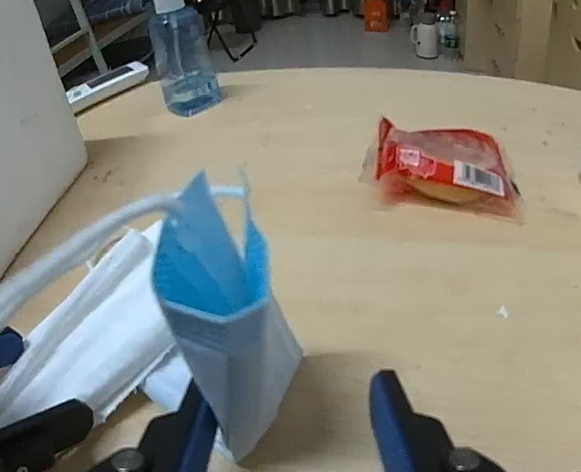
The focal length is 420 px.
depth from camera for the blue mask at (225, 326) Around 7.8 centimetres.
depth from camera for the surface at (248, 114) Around 31.3 centimetres.
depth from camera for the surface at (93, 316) Around 15.4 centimetres.
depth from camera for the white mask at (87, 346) Around 14.5 centimetres.
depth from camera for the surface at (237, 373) Around 9.0 centimetres.
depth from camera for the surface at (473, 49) Around 200.4 centimetres.
